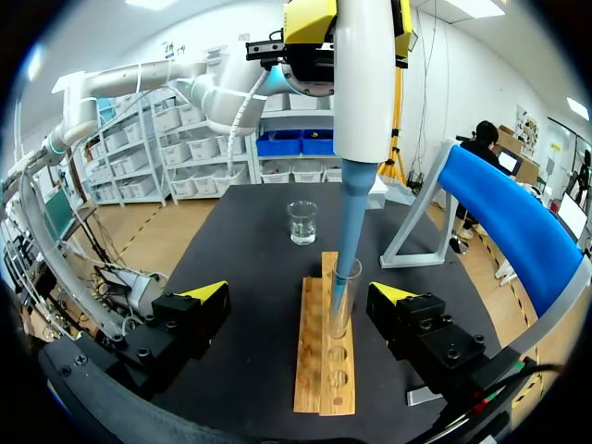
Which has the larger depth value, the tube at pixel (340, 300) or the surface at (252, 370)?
the surface at (252, 370)
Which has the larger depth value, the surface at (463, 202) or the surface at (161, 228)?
the surface at (161, 228)
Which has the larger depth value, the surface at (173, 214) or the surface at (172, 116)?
the surface at (173, 214)
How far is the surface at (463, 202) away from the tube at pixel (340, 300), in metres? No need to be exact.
approximately 0.2 metres
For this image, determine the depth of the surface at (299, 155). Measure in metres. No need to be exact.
approximately 1.8 metres
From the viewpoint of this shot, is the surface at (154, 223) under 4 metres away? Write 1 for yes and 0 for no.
1
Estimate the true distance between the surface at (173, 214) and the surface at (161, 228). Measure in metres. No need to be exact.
approximately 0.3 metres
